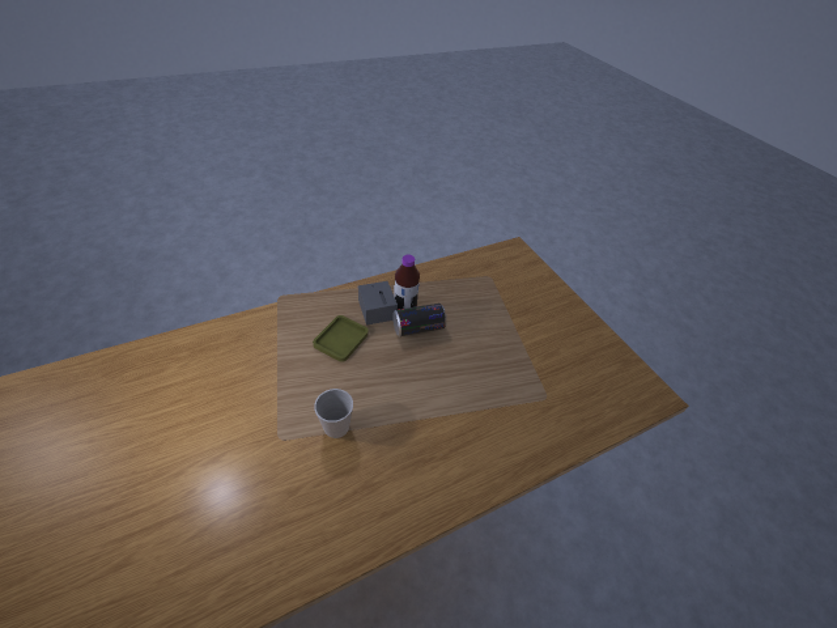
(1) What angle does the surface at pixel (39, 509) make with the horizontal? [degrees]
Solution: 0
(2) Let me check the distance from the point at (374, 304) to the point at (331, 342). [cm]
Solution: 13.9
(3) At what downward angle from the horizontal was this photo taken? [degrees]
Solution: 47
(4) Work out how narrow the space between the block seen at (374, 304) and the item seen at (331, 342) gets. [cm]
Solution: 1.5
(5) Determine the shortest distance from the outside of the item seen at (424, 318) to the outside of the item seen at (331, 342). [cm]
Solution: 6.6
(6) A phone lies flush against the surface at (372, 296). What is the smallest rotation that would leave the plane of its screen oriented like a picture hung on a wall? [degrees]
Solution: 89
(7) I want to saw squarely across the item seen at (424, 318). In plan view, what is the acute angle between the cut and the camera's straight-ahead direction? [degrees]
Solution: 17
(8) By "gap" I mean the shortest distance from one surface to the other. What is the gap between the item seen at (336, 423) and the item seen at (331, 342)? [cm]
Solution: 13.8
